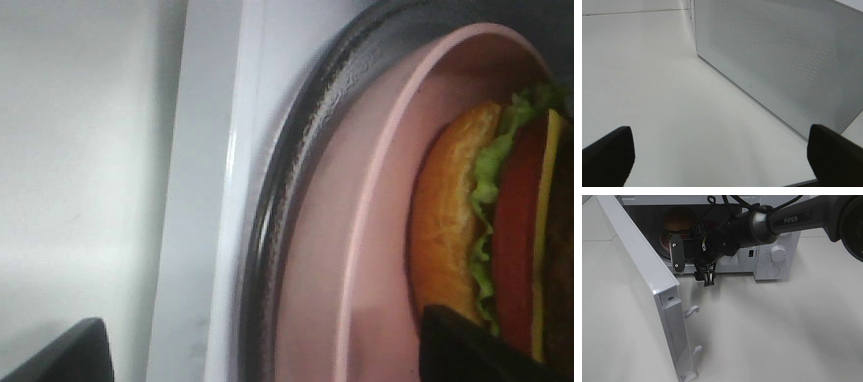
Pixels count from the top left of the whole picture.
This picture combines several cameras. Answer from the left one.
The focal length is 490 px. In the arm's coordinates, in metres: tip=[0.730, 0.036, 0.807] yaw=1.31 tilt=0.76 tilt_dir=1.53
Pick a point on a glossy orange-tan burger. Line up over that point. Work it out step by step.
Glossy orange-tan burger: pixel (494, 215)
Spot straight below the gripper: (260, 345)
Offset right in the picture ≈ 0.082 m
Offset up in the picture ≈ 0.024 m
Picture right, in the arm's axes = (cos(yaw), sin(yaw)) = (cos(1.31), sin(1.31)) = (0.258, 0.966)
Picture up, in the arm's axes = (-sin(yaw), cos(yaw)) = (-0.966, 0.258)
Move = offset right × picture right + offset up × picture up = 0.082 × (0.258, 0.966) + 0.024 × (-0.966, 0.258) = (-0.002, 0.085) m
New position = tip + move = (0.730, 0.036) + (-0.002, 0.085) = (0.728, 0.121) m
Distance to move = √((-0.002)² + 0.085²) = 0.085 m
Already lined up (within 0.02 m)? 0.085 ≥ 0.02, so no
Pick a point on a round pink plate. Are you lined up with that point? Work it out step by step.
Round pink plate: pixel (338, 295)
Spot straight below the gripper: (260, 345)
Offset right in the picture ≈ 0.001 m
Offset up in the picture ≈ 0.018 m
Picture right, in the arm's axes = (cos(yaw), sin(yaw)) = (cos(1.31), sin(1.31)) = (0.258, 0.966)
Picture up, in the arm's axes = (-sin(yaw), cos(yaw)) = (-0.966, 0.258)
Move = offset right × picture right + offset up × picture up = 0.001 × (0.258, 0.966) + 0.018 × (-0.966, 0.258) = (-0.017, 0.006) m
New position = tip + move = (0.730, 0.036) + (-0.017, 0.006) = (0.713, 0.042) m
Distance to move = √((-0.017)² + 0.006²) = 0.018 m
Lined up (within 0.02 m)? 0.018 < 0.02, so yes
